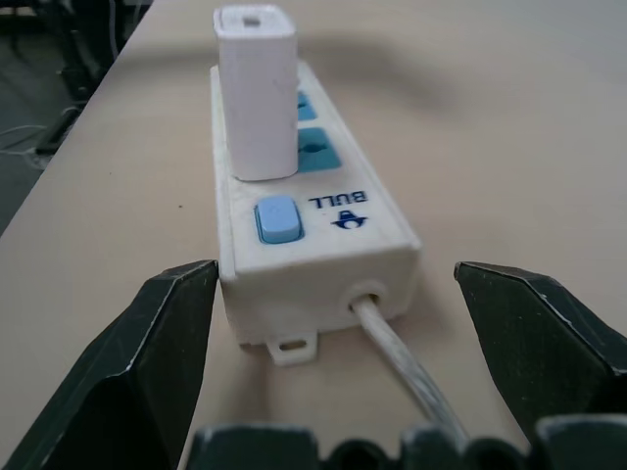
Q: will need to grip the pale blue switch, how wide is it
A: Approximately 13 millimeters.
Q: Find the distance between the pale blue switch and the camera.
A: It's roughly 117 millimeters from the lens.
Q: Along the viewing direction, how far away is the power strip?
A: Around 113 millimeters.
